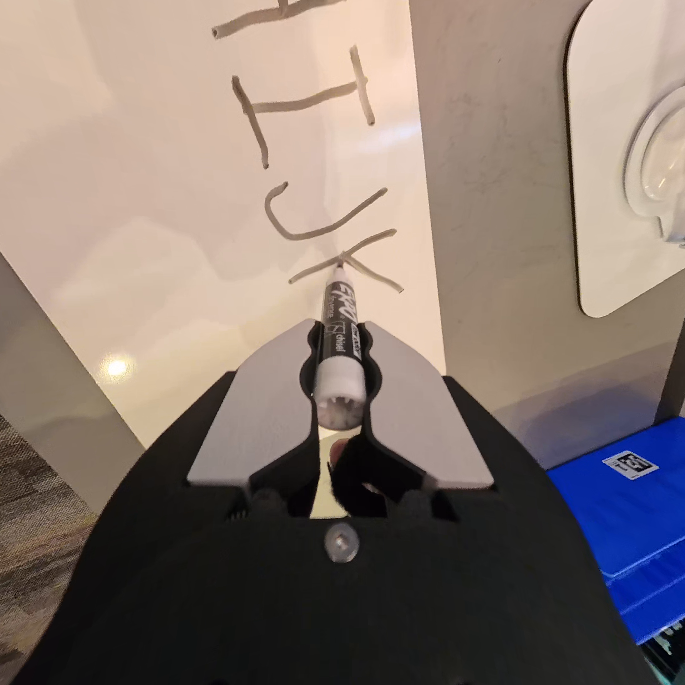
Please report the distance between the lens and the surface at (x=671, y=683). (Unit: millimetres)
about 2142 millimetres

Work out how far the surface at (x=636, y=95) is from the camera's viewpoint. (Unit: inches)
about 7.8 inches

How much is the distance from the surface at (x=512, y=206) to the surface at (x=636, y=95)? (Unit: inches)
about 4.3 inches

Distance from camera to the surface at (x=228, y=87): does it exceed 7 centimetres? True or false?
true

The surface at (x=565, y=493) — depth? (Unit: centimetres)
about 30.6 centimetres

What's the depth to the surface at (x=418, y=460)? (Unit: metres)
about 0.068 metres

